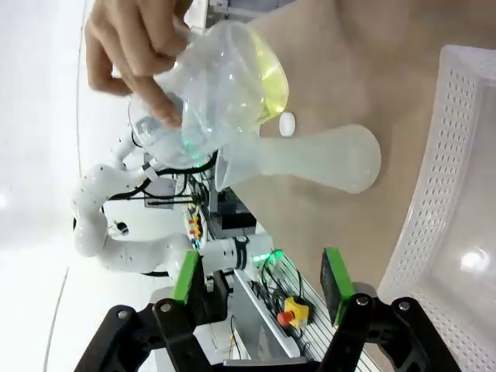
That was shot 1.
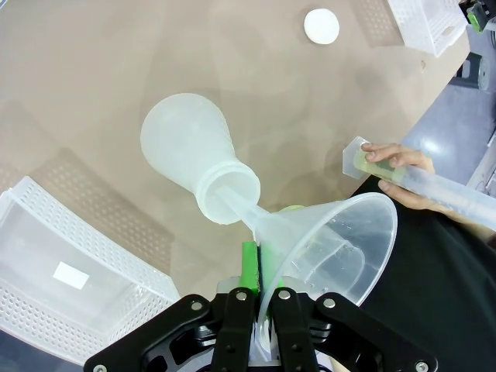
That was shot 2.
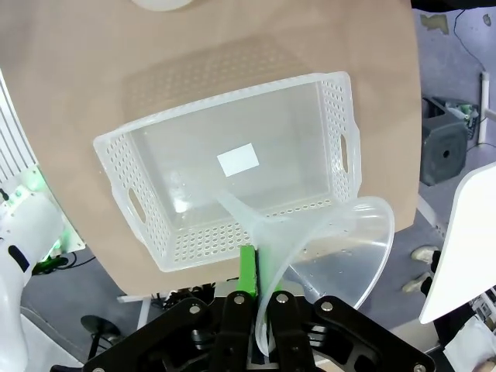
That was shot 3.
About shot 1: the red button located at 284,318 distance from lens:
0.76 meters
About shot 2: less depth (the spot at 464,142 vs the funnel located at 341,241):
the funnel located at 341,241
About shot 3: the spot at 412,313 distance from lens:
2.31 meters
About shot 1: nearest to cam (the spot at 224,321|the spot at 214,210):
the spot at 214,210
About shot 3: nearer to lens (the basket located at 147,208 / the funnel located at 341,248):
the funnel
